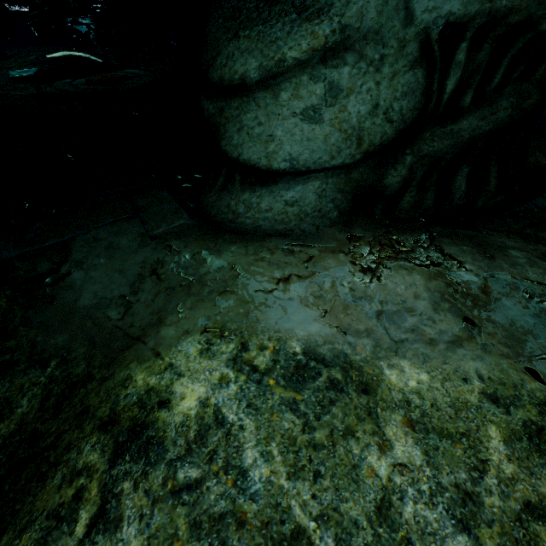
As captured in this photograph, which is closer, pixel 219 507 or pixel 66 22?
pixel 219 507

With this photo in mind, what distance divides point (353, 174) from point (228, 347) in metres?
2.52

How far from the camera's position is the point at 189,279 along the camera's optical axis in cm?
301

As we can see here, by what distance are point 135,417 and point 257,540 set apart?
116 centimetres

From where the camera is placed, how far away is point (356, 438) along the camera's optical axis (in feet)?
6.20

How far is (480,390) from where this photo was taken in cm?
212

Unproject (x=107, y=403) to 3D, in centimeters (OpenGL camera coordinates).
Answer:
(-134, -105, -221)

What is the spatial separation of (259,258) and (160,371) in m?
1.51

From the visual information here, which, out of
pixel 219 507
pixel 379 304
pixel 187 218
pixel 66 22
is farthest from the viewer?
pixel 66 22

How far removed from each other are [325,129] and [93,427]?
3420 millimetres

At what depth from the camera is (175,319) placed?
2.68 meters

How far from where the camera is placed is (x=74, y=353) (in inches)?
106

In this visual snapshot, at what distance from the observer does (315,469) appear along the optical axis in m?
1.77

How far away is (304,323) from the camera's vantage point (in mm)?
2516

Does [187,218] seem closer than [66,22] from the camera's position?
Yes

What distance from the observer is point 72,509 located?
1719mm

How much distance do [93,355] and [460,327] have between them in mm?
3489

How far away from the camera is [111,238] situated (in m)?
3.46

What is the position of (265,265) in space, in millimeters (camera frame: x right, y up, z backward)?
(-80, 80, -3008)

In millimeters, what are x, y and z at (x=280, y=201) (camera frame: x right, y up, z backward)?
(86, 848, -3250)

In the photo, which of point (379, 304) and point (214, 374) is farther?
point (379, 304)

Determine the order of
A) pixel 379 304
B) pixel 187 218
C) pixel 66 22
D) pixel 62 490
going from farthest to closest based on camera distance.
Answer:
pixel 66 22 > pixel 187 218 > pixel 379 304 > pixel 62 490

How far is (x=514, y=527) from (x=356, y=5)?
4.07m
